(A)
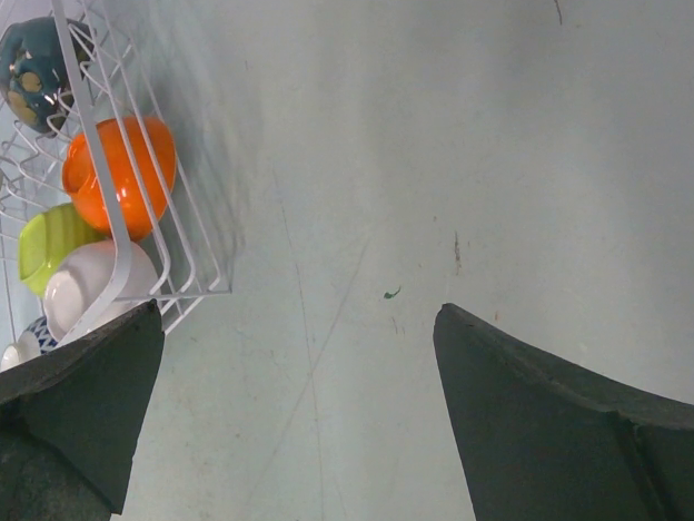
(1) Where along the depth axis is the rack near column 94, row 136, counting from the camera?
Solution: 31.4 cm
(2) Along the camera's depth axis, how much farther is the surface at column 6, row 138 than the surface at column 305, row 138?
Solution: 37.0 cm
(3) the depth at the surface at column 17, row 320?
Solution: 60.2 cm
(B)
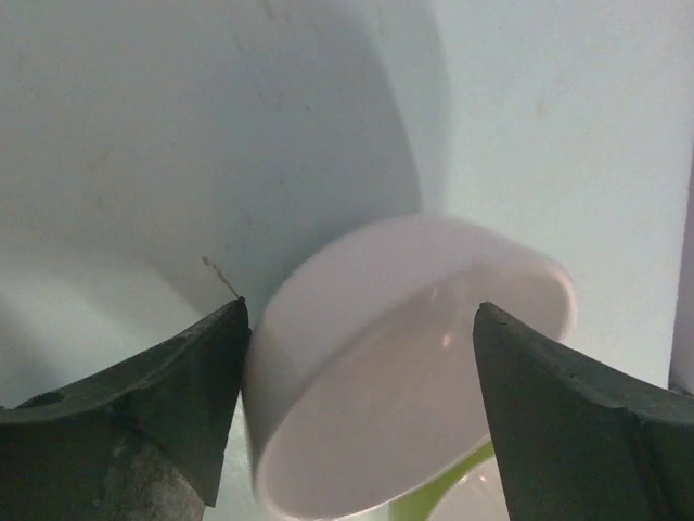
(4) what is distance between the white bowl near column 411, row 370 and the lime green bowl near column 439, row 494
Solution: 7.0 cm
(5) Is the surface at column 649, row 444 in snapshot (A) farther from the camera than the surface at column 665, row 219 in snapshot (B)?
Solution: no
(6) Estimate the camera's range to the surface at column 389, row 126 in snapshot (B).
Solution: 15.9 cm
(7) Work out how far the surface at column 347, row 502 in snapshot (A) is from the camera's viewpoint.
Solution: 29.0 cm
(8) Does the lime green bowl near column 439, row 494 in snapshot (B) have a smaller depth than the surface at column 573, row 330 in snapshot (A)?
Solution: yes
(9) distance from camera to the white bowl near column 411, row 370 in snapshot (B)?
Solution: 17.3 cm
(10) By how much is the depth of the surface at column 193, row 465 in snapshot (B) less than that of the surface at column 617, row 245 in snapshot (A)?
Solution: 13.0 cm
